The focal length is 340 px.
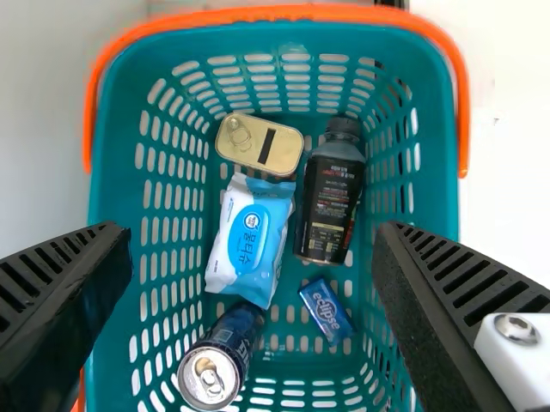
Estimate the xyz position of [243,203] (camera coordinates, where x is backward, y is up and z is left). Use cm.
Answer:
(-38.4, -0.4, 3.6)

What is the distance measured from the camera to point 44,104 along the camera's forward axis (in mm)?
312

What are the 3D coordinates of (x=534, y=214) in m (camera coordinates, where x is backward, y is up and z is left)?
(-0.275, -0.011, -0.215)

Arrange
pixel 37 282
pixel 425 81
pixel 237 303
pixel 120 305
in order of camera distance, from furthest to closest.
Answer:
pixel 237 303 > pixel 120 305 > pixel 425 81 > pixel 37 282

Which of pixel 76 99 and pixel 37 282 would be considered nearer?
pixel 37 282

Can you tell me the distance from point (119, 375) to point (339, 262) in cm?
23.2

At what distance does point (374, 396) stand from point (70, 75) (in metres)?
0.449

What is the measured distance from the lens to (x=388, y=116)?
319 mm

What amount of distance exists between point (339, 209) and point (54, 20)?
34.0cm

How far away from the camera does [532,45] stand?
0.280m

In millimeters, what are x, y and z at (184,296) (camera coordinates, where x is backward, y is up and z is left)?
(-371, -106, 101)

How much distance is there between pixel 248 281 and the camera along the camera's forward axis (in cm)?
38.3

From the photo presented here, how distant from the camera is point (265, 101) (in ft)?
1.265

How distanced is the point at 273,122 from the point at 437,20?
0.204 metres

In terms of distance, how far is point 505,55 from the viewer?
0.922 ft

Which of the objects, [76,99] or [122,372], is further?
[76,99]

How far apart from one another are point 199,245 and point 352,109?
0.239m

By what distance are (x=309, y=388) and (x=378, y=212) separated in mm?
215

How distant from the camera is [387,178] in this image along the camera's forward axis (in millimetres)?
329

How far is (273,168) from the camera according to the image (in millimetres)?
384

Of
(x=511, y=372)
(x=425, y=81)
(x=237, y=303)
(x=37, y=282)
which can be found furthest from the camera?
(x=237, y=303)

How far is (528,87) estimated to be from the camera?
279 millimetres

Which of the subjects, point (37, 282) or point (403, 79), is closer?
point (37, 282)
